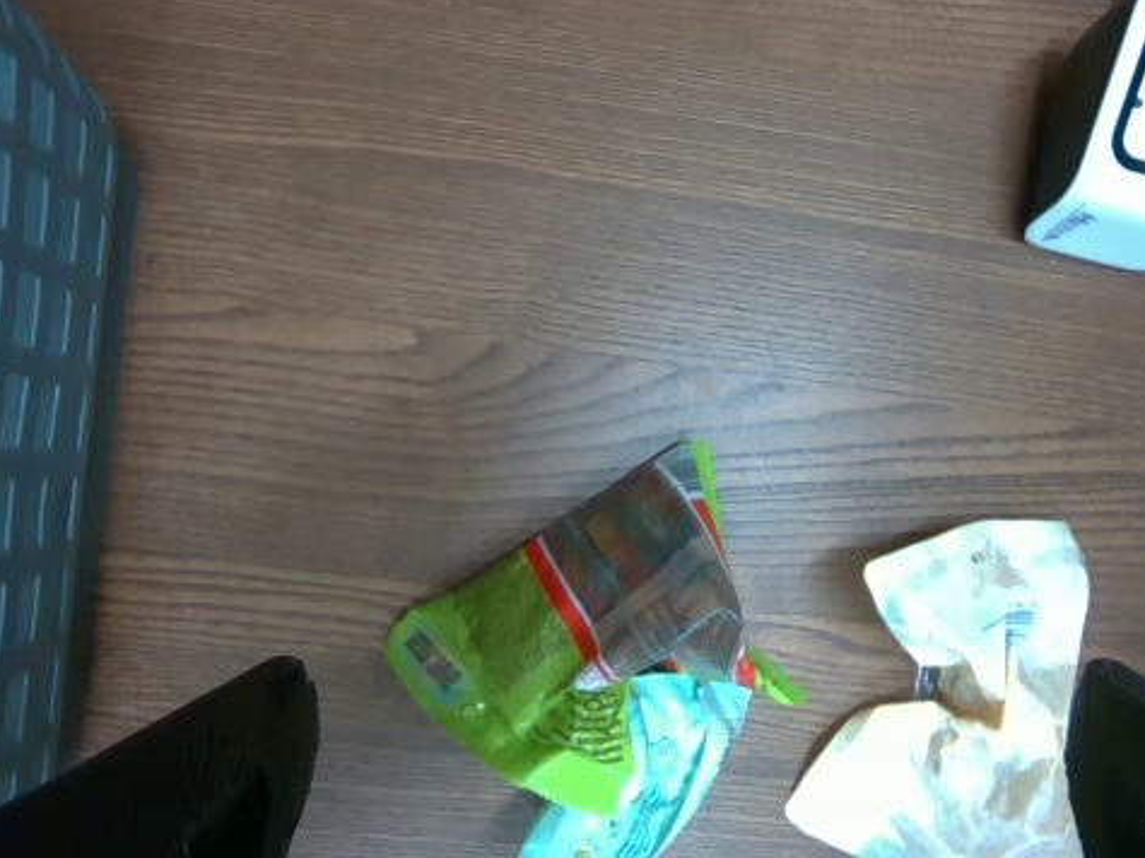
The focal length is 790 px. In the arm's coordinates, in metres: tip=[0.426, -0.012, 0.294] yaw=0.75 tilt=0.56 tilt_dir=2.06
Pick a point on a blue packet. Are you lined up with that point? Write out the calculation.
Blue packet: at (685, 712)
Spot straight below the gripper: (584, 549)
Gap right in the picture ≈ 0.046 m
Gap up in the picture ≈ -0.070 m
Picture right, in the arm's axes = (cos(yaw), sin(yaw)) = (cos(0.75), sin(0.75)) = (0.732, 0.682)
Picture up, in the arm's axes = (-sin(yaw), cos(yaw)) = (-0.682, 0.732)
Move = gap right · picture right + gap up · picture up = 0.046 · (0.732, 0.682) + (-0.070) · (-0.682, 0.732) = (0.081, -0.020) m
New position = tip + move = (0.426, -0.012) + (0.081, -0.020) = (0.507, -0.032) m
Distance to move = √(0.081² + (-0.020)²) = 0.083 m
Lined up (within 0.02 m)? 0.083 ≥ 0.02, so no
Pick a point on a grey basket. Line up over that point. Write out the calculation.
Grey basket: at (20, 179)
Spot straight below the gripper: (584, 549)
Gap right in the picture ≈ -0.204 m
Gap up in the picture ≈ 0.134 m
Picture right, in the arm's axes = (cos(yaw), sin(yaw)) = (cos(0.75), sin(0.75)) = (0.732, 0.682)
Picture up, in the arm's axes = (-sin(yaw), cos(yaw)) = (-0.682, 0.732)
Move = gap right · picture right + gap up · picture up = -0.204 · (0.732, 0.682) + 0.134 · (-0.682, 0.732) = (-0.241, -0.041) m
New position = tip + move = (0.426, -0.012) + (-0.241, -0.041) = (0.185, -0.053) m
Distance to move = √((-0.241)² + (-0.041)²) = 0.244 m
Lined up before moving (within 0.02 m)? 0.244 ≥ 0.02, so no
